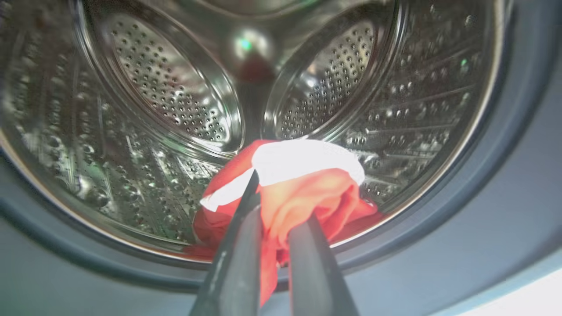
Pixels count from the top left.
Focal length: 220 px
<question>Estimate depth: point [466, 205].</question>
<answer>The depth is 17.0 centimetres.</answer>
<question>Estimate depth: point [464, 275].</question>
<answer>The depth is 15.9 centimetres.</answer>
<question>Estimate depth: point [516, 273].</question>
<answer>The depth is 12.9 centimetres.</answer>
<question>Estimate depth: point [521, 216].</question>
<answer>The depth is 13.2 centimetres.</answer>
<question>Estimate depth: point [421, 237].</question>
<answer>The depth is 19.7 centimetres.</answer>
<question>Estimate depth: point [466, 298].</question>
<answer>The depth is 15.2 centimetres.</answer>
